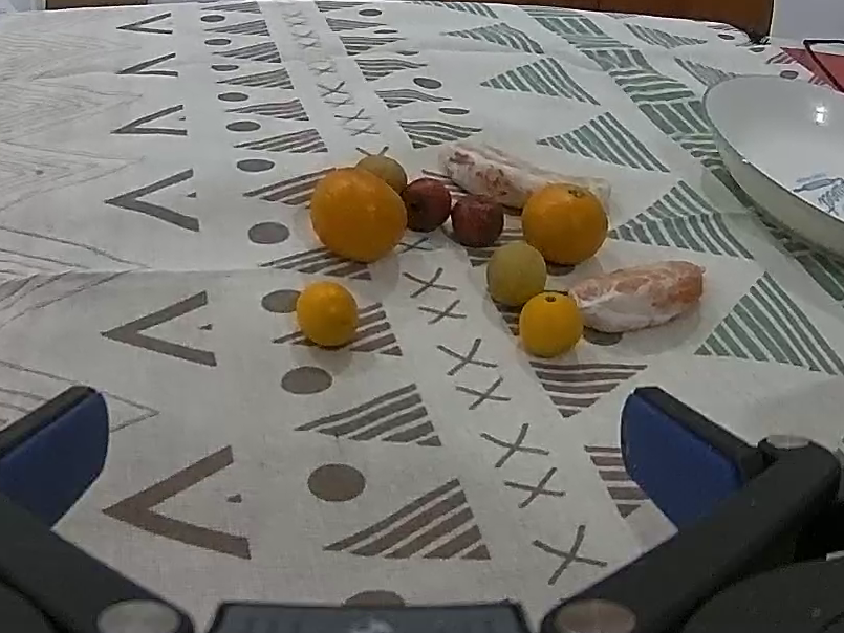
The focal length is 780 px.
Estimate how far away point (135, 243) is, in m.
0.333
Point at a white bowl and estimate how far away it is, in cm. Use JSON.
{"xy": [827, 164], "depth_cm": 45.0}
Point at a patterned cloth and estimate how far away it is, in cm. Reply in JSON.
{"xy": [88, 205], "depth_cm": 35.0}
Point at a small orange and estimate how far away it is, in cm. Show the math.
Location: (565, 220)
Opposite edges: (534, 191), (595, 252)
Span in pixels = sqrt((595 - 534)^2 + (252 - 191)^2) = 86 px
Physical span: about 3.9 cm
Distance = focal length * physical span / span in pixels = 780 * 3.9 / 86 = 35.4 cm
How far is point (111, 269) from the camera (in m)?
0.316
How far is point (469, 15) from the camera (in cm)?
62.0
